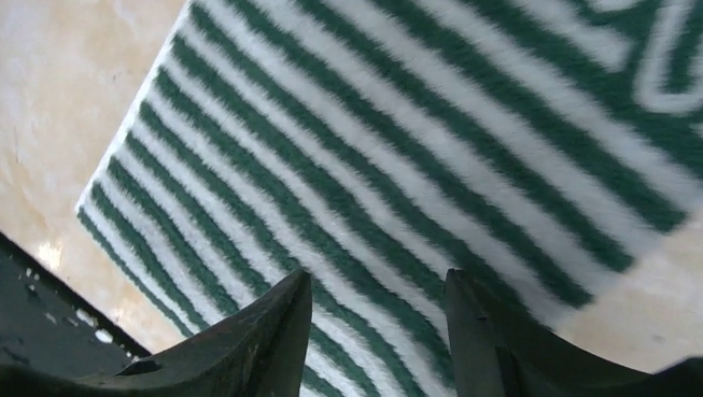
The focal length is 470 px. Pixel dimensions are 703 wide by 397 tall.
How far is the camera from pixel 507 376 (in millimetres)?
74

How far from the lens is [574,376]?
0.064 m

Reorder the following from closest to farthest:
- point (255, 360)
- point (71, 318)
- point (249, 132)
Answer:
point (255, 360) < point (249, 132) < point (71, 318)

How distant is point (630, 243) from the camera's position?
0.134m

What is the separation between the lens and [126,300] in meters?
0.260

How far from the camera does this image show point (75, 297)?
0.279 meters

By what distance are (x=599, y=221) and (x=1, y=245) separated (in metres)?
0.330

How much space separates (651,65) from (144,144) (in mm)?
205

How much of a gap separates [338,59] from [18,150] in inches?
8.34

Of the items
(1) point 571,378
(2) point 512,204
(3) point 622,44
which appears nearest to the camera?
(1) point 571,378

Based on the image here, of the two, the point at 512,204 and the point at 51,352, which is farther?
the point at 51,352

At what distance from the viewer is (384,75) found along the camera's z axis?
0.157 metres

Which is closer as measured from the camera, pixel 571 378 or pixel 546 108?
pixel 571 378

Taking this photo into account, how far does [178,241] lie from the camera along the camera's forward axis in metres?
0.226

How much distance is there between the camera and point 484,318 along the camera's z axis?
3.81 inches

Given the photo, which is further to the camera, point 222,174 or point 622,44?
point 222,174

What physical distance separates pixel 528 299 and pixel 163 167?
0.167m

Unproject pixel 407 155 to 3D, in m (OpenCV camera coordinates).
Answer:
(0.019, -0.015, 0.159)

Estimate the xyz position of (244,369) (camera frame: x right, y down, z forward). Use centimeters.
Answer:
(-1.8, 3.0, 8.1)

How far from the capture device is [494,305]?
0.347 ft

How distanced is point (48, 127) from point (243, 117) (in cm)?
13.7

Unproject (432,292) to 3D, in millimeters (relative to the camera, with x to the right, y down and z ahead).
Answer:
(30, 34, 168)

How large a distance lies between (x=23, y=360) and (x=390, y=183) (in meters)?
0.280
